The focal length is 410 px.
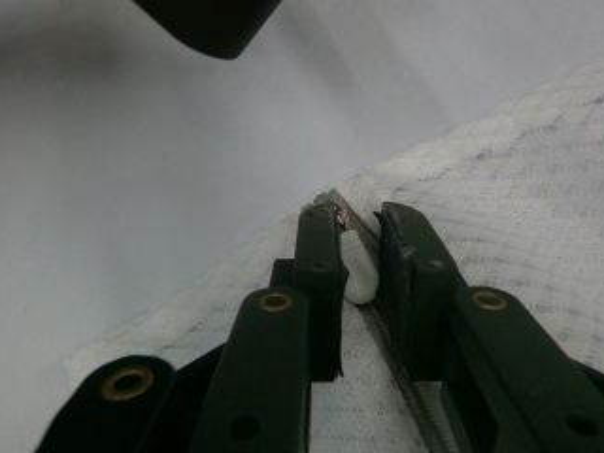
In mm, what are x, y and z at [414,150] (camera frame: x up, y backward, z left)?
(23, -122, -34)

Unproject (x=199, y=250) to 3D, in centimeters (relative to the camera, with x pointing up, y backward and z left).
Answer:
(-0.7, -12.7, 3.1)

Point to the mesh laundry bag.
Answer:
[597, 189]

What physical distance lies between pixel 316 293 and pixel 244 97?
0.10 m

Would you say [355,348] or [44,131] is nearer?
[355,348]

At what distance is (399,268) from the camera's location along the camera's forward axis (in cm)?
7.7

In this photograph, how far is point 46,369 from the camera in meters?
0.12

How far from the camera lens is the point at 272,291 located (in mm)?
72

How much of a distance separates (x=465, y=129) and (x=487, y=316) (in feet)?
0.24

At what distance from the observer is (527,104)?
0.12 meters

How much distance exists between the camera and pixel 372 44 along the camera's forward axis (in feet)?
0.48

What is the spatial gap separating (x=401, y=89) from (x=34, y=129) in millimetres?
144

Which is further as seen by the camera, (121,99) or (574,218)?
(121,99)

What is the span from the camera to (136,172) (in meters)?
0.15

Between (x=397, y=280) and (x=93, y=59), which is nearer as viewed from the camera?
(x=397, y=280)

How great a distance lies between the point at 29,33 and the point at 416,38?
17.9 centimetres

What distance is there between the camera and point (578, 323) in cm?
8.0

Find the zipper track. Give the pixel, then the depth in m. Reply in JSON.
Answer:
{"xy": [399, 369], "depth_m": 0.080}

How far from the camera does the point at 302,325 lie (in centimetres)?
6.3
